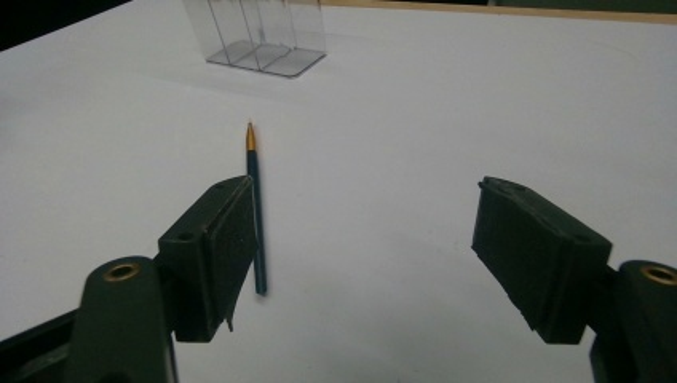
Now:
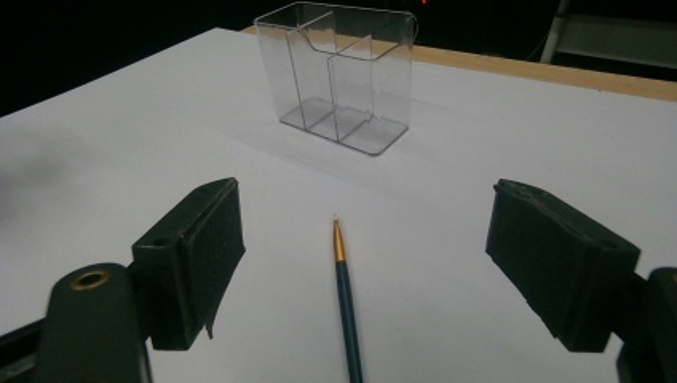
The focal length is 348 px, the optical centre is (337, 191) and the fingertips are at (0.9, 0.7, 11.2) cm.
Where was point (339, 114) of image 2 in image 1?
[261, 50]
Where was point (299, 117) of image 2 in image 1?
[224, 56]
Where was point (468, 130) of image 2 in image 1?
[382, 55]
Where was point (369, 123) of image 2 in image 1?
[288, 54]
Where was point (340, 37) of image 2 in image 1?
out of view
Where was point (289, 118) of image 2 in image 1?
[215, 58]
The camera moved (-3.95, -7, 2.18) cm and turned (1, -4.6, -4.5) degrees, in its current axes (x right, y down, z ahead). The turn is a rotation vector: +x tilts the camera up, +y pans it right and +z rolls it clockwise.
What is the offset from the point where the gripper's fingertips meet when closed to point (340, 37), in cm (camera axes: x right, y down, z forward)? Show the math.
Same point in image 1: out of view, so can't triangulate
Estimated depth ≈ 31.7 cm
Right of the camera = (x − centre x) × depth / focal length = (340 − 337) × 31.7 / 348 = 0.3 cm
Down from the camera = (y − centre y) × depth / focal length = (37 − 191) × 31.7 / 348 = -14.0 cm
Offset = (right, down, depth) − fingertips = (0.3, -14.0, 31.7) − (0.9, 0.7, 11.2) = (-0.6, -14.7, 20.5) cm
Would the fingertips close on that exact spot? no
